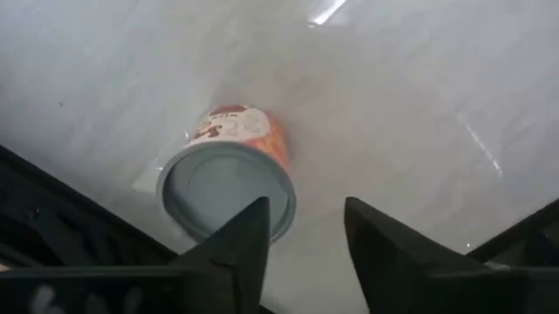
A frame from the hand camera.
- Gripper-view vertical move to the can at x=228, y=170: up
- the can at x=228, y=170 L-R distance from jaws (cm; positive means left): 3.3
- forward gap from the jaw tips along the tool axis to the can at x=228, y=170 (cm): 1.4
